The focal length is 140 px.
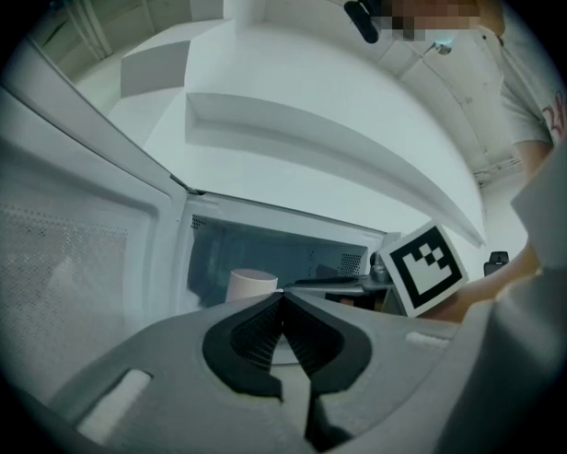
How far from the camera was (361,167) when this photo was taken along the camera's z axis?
66.9cm

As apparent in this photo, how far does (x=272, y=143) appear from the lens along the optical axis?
57.9 cm

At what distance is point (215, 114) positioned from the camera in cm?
49.4

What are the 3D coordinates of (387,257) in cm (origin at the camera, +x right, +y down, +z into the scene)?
(8.9, 2.6, 10.0)

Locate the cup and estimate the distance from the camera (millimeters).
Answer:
(253, 285), 207 millimeters

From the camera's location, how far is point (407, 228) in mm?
710

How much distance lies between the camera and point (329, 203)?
1.986 ft

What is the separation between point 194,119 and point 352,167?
2.702 feet

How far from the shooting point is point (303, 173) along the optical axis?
59.3cm

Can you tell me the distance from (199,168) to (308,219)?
548 mm

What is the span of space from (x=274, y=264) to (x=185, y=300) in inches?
12.33

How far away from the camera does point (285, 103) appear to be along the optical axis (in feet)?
1.42

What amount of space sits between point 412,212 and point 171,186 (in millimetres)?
1178

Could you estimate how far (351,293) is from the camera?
123 millimetres

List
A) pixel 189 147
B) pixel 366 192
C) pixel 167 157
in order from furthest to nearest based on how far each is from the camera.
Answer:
1. pixel 366 192
2. pixel 189 147
3. pixel 167 157

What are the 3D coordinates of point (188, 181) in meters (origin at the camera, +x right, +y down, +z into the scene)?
(-0.392, -0.185, 0.491)

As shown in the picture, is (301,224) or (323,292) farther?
(301,224)

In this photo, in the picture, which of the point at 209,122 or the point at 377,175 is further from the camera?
the point at 377,175
